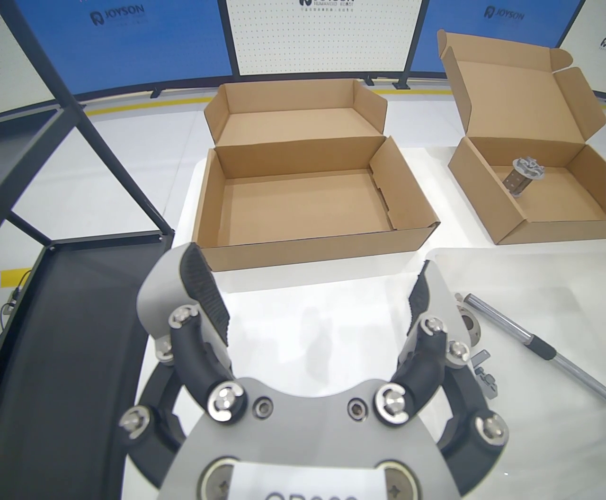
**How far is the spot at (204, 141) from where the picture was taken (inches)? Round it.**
I'd estimate 53in.

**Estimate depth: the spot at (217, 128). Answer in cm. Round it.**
Roughly 41cm.

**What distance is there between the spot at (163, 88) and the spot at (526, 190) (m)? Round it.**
About 2.01m.

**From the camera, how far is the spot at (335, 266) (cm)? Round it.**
The depth is 33cm.

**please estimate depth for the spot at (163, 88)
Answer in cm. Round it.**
Close to 149cm.

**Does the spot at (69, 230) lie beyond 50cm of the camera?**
yes

